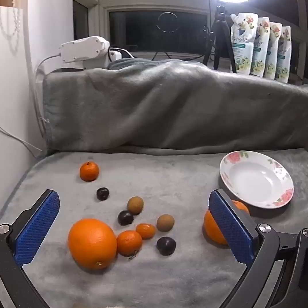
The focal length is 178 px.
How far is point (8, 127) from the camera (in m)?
0.313
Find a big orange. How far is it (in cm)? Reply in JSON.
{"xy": [92, 243], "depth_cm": 17.8}
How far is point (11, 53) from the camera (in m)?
0.286
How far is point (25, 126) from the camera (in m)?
0.375
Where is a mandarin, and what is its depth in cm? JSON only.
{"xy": [89, 171], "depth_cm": 34.3}
